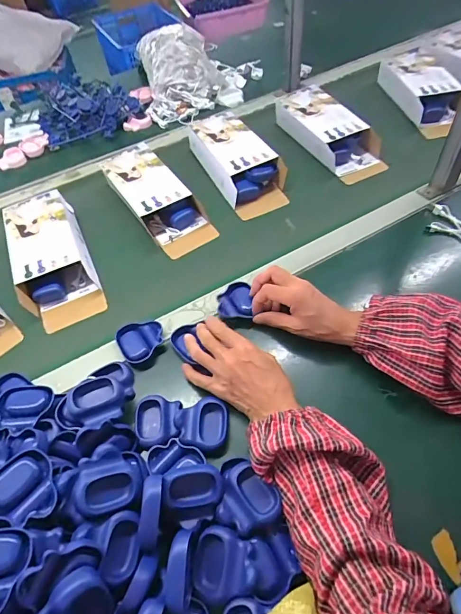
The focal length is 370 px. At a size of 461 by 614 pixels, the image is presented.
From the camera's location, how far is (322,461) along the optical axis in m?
0.360

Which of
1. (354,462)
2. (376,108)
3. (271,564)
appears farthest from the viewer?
(376,108)

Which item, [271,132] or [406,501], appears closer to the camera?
[406,501]

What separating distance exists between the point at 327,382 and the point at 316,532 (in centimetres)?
18.0

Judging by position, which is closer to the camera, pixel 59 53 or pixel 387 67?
pixel 387 67

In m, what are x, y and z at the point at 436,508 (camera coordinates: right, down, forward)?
(0.227, 0.223, 0.414)

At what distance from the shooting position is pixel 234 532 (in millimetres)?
361

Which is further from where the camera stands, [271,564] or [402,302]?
[402,302]

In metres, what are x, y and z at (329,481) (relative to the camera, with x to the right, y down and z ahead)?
(0.093, 0.164, 0.351)

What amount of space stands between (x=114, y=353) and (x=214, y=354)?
145 millimetres

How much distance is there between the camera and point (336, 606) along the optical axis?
0.299 m

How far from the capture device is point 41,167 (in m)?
0.792

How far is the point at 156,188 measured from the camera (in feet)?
2.061

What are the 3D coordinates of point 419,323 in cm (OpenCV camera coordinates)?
(21.2, 1.8, 41.9)

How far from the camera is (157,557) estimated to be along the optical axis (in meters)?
0.344

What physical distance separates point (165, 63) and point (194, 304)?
2.096 feet

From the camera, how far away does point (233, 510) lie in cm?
36.7

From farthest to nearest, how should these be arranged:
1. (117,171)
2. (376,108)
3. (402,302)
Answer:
(376,108) → (117,171) → (402,302)

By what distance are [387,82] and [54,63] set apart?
7.067 ft

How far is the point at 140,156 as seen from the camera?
0.681 meters

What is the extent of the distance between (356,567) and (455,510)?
17.2 centimetres

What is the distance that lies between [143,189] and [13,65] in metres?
2.096

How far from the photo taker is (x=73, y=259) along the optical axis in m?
0.559
